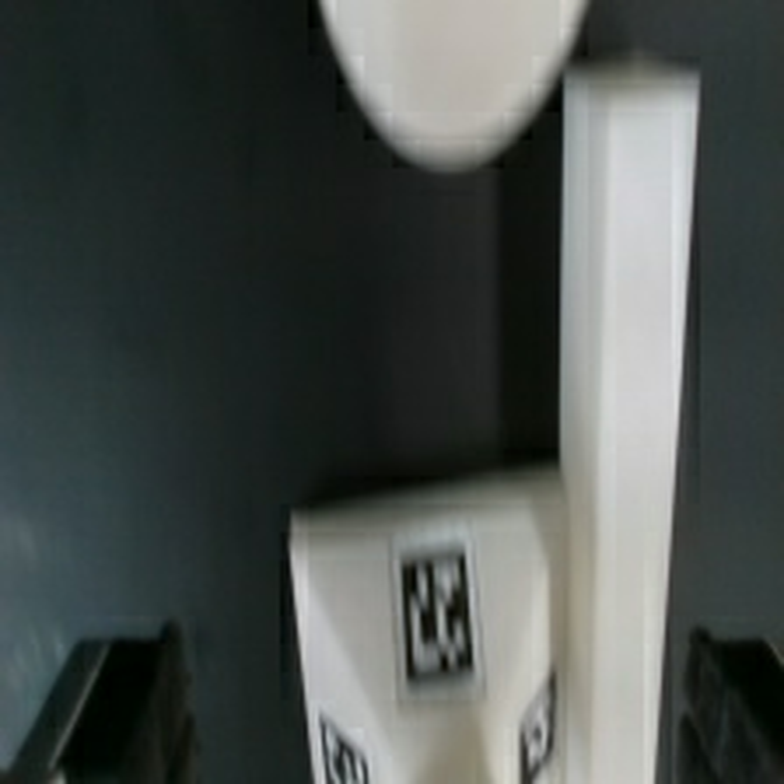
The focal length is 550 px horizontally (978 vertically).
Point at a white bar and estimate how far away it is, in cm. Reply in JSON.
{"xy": [631, 127], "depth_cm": 12.2}
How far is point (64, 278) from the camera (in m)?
0.15
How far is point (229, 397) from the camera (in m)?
0.16
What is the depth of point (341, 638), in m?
0.16
